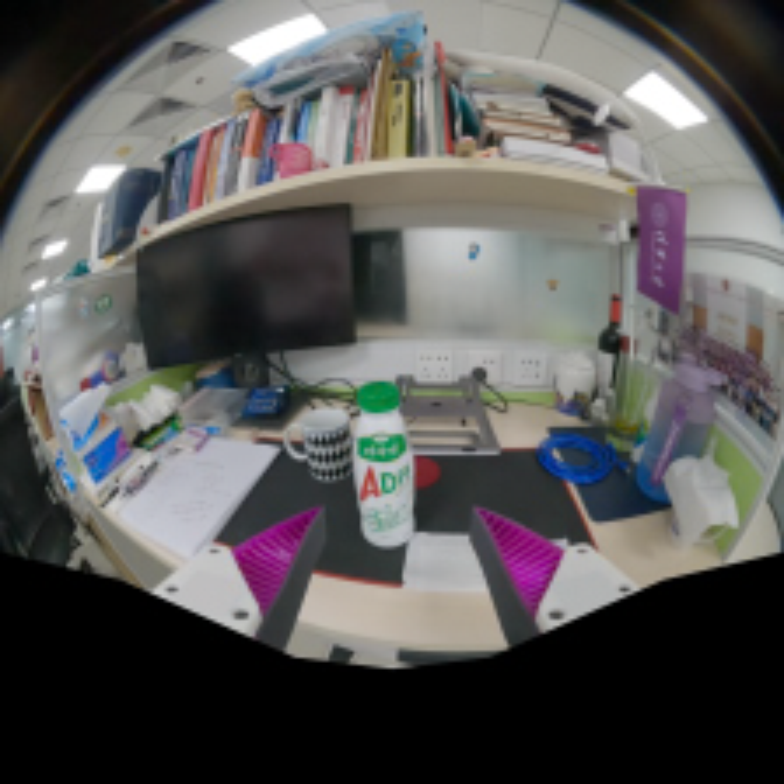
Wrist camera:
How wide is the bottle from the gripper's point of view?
about 2.2 inches
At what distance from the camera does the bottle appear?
about 11.6 inches
